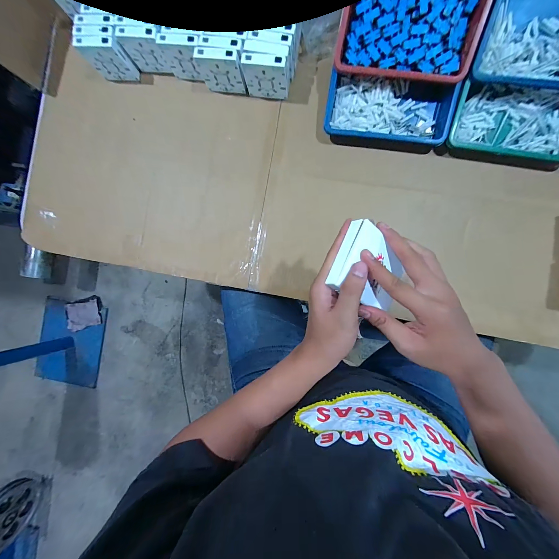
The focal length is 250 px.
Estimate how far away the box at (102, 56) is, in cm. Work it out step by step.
Edges: (73, 36), (139, 81)
Physical span ≈ 18.0 cm
Span in pixels = √((139 - 73)² + (81 - 36)²) = 80 px
Distance from the camera = focal length × physical span / span in pixels = 250 × 18.0 / 80 = 56.2 cm
